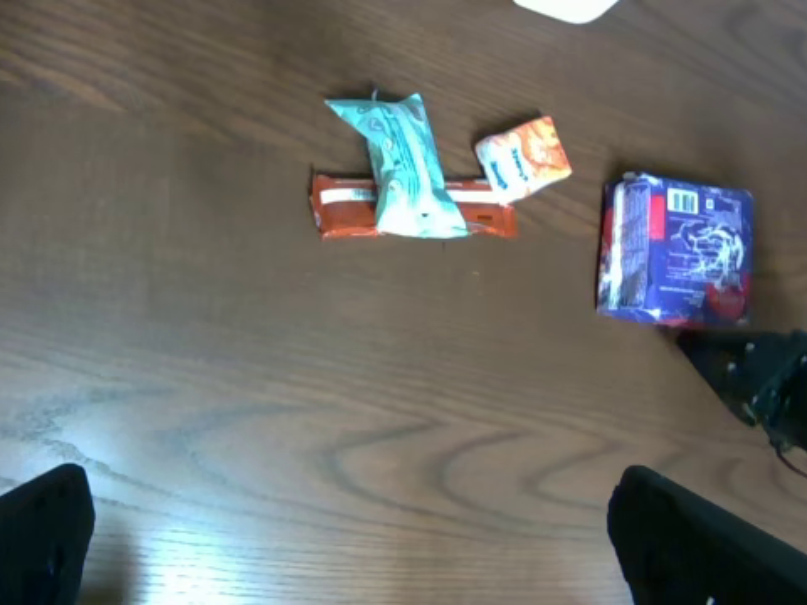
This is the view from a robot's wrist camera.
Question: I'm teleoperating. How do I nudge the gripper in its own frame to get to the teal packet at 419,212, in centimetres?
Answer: right 5.0 centimetres, down 3.8 centimetres, forward 29.6 centimetres

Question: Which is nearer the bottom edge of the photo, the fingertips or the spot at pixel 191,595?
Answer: the spot at pixel 191,595

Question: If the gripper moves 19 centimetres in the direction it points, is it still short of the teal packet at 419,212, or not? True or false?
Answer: true

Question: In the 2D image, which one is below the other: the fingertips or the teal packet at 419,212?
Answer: the fingertips

